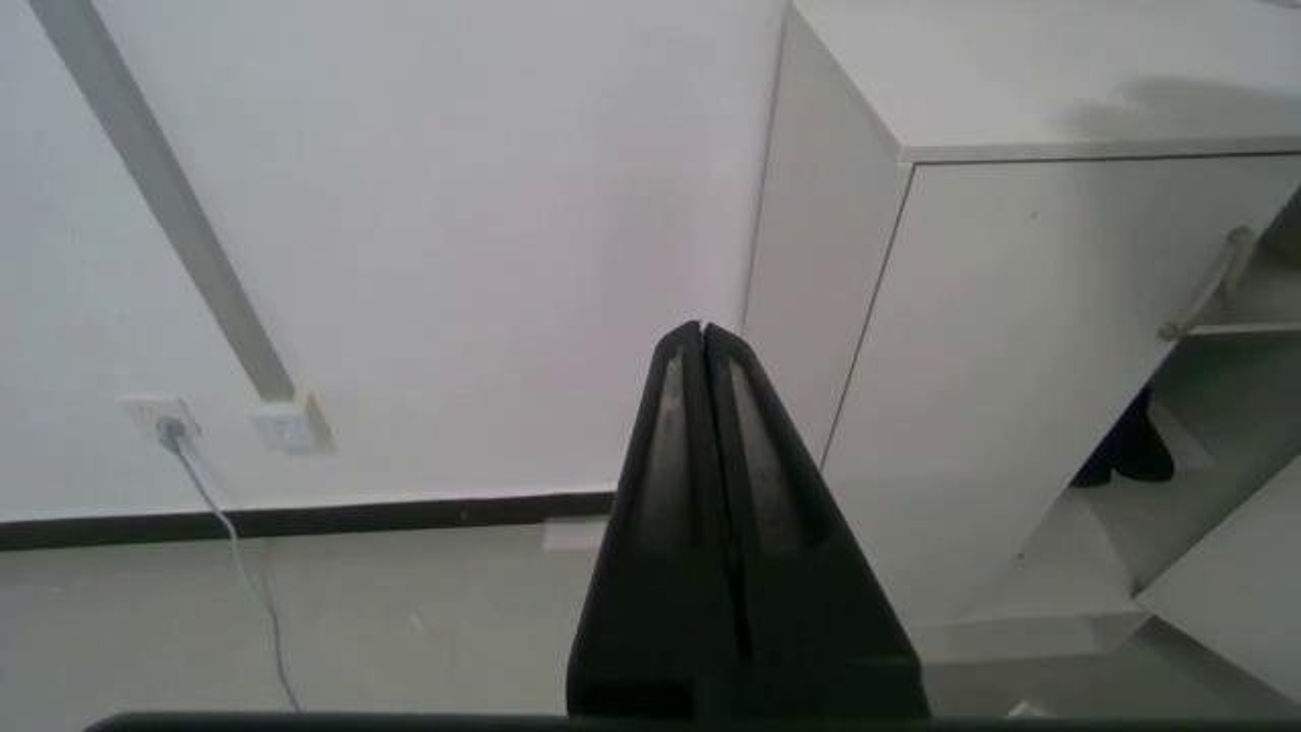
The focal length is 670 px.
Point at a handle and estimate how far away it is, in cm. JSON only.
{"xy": [1222, 277], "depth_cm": 45.9}
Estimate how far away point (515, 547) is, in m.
1.073
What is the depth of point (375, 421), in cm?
92.0
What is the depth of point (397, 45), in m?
0.595
